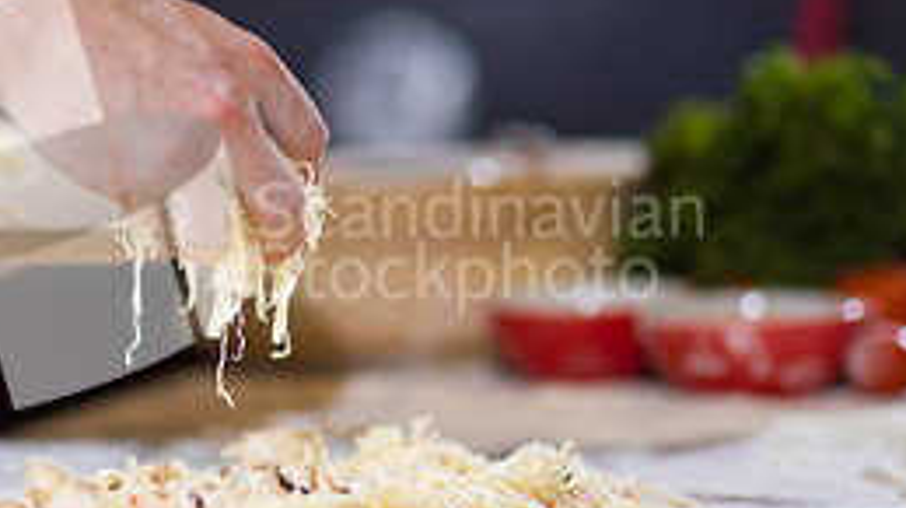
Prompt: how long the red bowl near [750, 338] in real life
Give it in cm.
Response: 12 centimeters

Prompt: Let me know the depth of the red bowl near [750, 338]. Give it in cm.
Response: 131 centimeters

